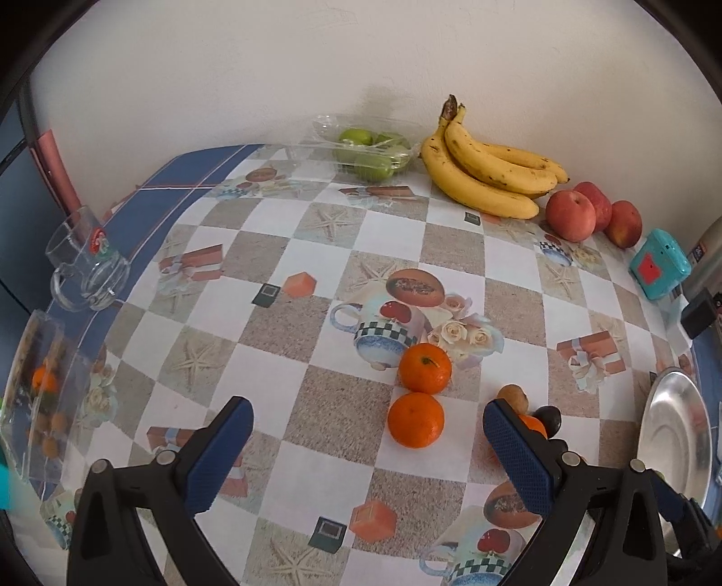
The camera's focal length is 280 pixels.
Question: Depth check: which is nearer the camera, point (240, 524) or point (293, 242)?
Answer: Point (240, 524).

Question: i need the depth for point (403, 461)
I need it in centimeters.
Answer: 17.3 cm.

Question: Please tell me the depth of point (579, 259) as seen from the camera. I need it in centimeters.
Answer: 27.9 cm.

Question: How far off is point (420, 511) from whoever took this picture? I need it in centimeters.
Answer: 15.3 cm.

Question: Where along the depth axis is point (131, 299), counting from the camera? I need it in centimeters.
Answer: 24.3 cm.

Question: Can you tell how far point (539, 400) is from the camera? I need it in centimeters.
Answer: 19.3 cm.

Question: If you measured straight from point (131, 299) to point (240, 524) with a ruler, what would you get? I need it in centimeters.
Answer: 27.4 cm.

